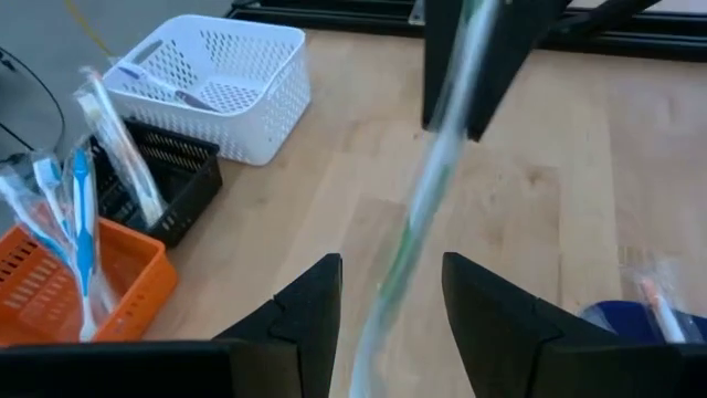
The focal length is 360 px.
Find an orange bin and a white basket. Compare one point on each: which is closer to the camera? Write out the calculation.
Orange bin: at (40, 307), depth ≈ 33.0 cm
White basket: at (234, 61), depth ≈ 46.9 cm
Comparison: 33.0 < 46.9
Closer: orange bin
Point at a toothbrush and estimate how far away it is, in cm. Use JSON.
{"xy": [84, 189], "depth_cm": 31.0}
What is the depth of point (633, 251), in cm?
30.4
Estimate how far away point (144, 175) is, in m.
0.343
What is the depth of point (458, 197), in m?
0.353
